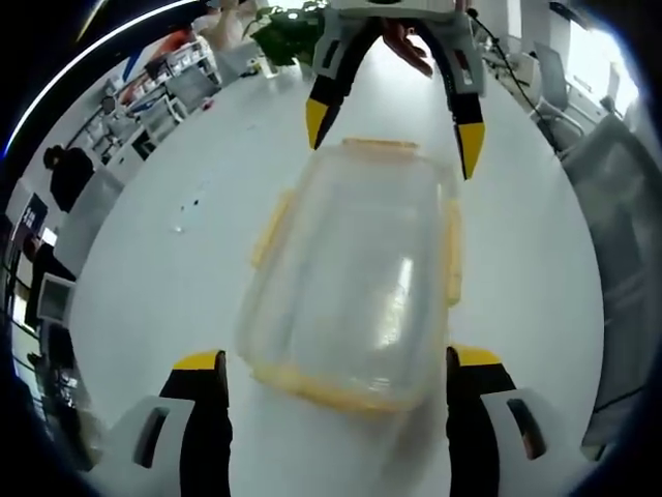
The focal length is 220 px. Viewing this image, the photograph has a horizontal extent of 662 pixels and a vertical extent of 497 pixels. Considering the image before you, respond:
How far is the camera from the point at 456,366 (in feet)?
0.252

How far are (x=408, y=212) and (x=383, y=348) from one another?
0.127 meters

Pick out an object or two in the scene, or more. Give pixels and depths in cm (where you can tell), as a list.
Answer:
- grey chair [621,207]
- clear plastic food container [353,274]
- white table [156,300]: 21.3 cm

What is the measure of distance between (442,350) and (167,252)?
1.151ft

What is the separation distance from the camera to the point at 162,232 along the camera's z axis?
27.6 cm

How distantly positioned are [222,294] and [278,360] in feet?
0.298

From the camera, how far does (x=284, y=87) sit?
48.9cm

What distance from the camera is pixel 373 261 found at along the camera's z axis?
187 millimetres

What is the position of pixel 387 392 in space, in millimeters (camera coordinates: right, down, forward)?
(37, 103, 132)

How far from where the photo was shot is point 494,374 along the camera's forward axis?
61mm

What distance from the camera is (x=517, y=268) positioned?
154 mm

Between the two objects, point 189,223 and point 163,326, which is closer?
point 163,326

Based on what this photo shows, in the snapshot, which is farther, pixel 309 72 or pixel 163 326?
pixel 309 72

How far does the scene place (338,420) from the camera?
0.127 meters

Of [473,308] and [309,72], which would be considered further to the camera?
[309,72]

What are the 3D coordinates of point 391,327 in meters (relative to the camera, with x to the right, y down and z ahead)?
(0.042, 0.059, 0.156)

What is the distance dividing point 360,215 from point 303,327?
11.7 cm

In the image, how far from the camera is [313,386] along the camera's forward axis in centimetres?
14.3
